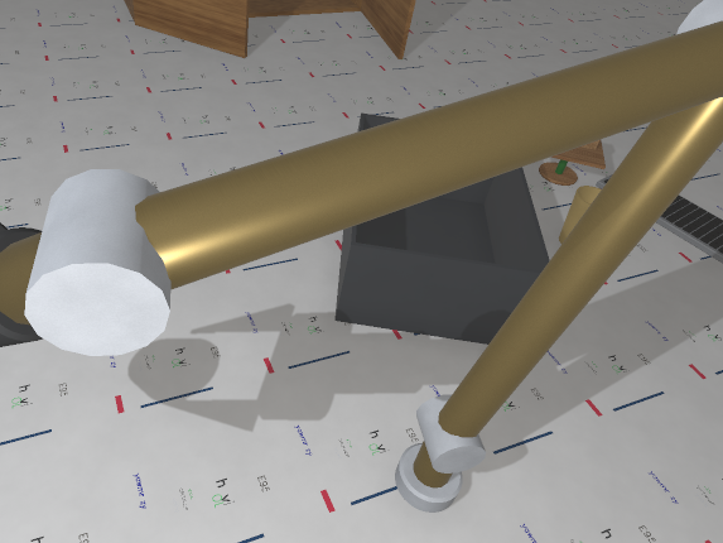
1. Could you estimate how far pixel column 73, row 392 is from the camera?
It's roughly 0.82 metres from the lens.
2. Measure the straight-line distance from pixel column 73, row 392 to pixel column 434, row 210.
approx 0.78 metres
3. Pixel column 466, row 390 and pixel column 471, row 208: distance?
About 0.68 metres, straight-line.
4. Give the depth of pixel column 490, row 198 relative to the camera.
That's 1.28 metres.
5. Depth estimate for pixel column 471, row 208, please.
About 1.30 metres from the camera.
6. Is pixel column 361, row 299 less than 0.6 metres from the camera?
no
